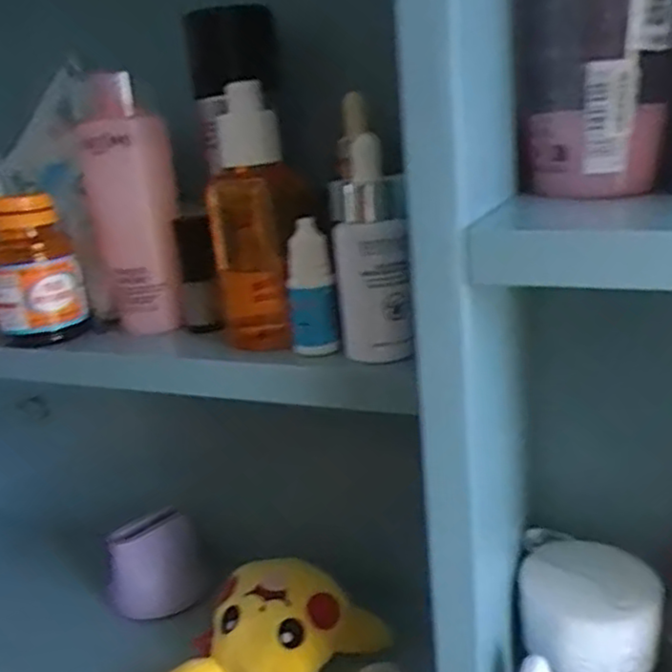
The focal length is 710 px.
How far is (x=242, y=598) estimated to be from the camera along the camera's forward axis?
1.315 ft

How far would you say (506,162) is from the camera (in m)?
0.296

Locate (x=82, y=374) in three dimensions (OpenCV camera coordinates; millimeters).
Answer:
(-128, 19, 358)

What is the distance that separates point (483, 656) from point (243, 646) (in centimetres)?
14.0

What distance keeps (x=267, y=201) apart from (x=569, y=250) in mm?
155

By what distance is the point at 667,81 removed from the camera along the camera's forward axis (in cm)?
27.6

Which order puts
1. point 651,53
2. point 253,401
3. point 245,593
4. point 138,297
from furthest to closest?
point 245,593, point 138,297, point 253,401, point 651,53

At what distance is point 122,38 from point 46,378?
0.574 ft

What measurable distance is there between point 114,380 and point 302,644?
170 mm

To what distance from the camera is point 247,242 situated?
35.9 centimetres

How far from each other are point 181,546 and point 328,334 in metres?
0.226

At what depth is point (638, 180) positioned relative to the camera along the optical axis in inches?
11.51

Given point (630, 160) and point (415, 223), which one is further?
point (630, 160)

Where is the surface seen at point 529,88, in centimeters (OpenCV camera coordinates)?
(8.0, -10.3, 29.6)

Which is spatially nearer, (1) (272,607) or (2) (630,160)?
(2) (630,160)

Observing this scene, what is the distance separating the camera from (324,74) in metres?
0.405

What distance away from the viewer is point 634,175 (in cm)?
29.0

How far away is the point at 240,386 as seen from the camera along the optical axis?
0.321 m

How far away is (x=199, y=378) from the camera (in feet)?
1.076

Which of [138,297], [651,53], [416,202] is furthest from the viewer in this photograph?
[138,297]

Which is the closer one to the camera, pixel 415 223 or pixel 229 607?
pixel 415 223

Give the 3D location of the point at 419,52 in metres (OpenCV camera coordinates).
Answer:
(0.025, -0.086, 0.216)

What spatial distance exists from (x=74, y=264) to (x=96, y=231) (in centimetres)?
2.8
